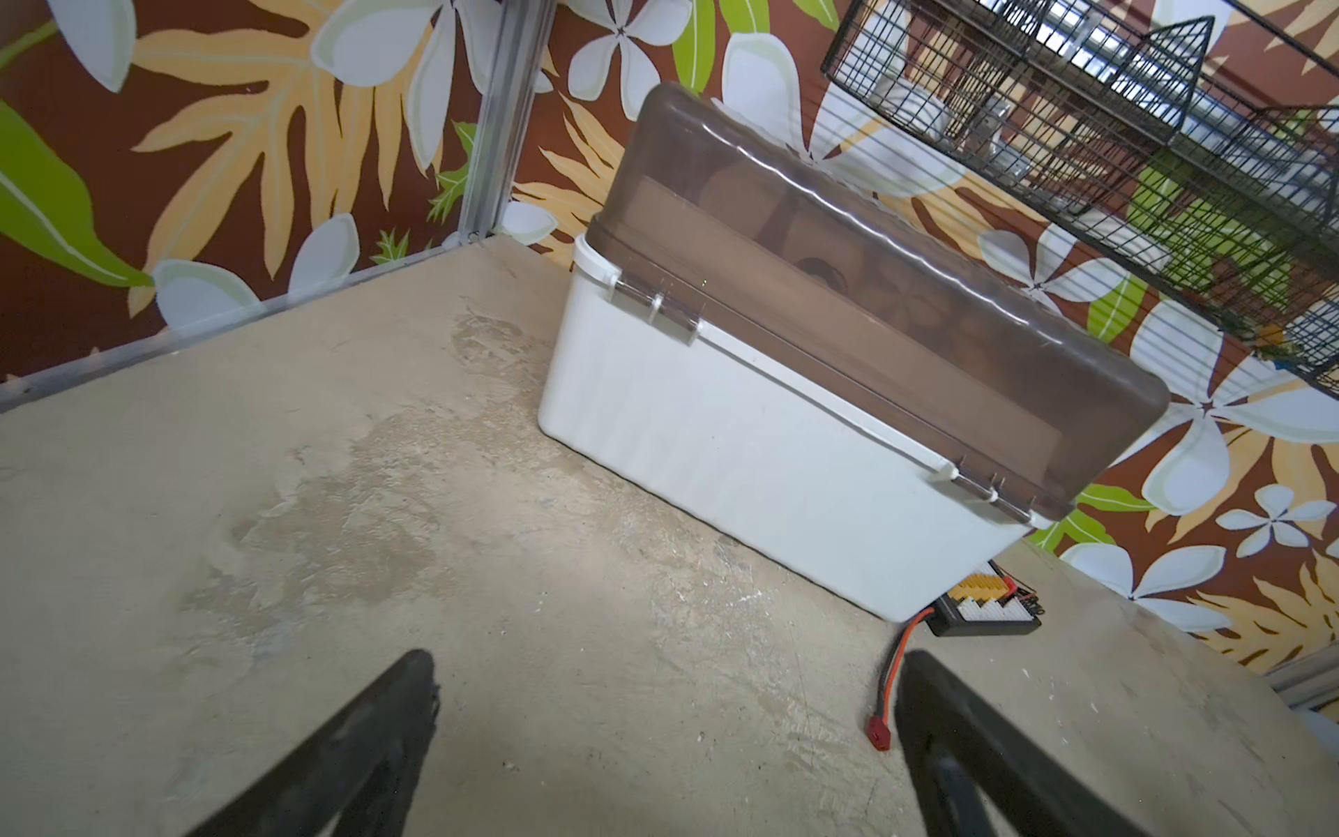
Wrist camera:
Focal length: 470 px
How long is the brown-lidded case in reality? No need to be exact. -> 306 mm
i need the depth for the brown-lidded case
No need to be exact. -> 248 mm
